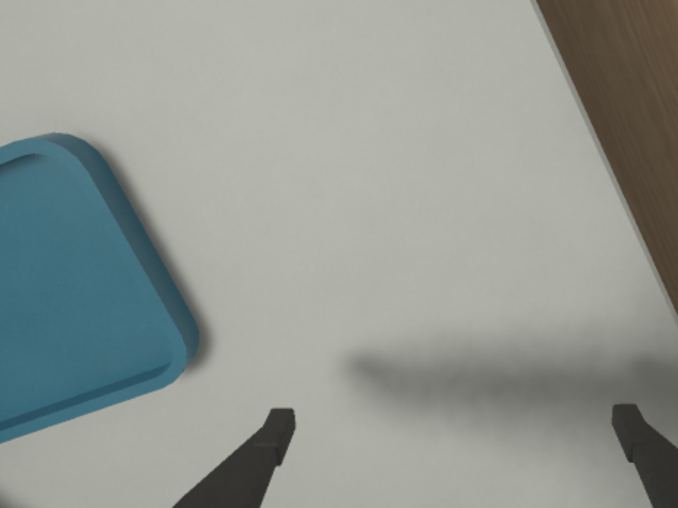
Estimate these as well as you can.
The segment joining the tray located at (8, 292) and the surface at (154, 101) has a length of 0.088 metres.
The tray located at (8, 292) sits 0.225 metres from the camera.
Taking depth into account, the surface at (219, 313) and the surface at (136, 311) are 0.028 metres apart.
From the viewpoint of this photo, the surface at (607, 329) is 0.197 metres away.
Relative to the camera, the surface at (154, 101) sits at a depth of 0.194 metres.
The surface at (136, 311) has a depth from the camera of 0.220 metres.
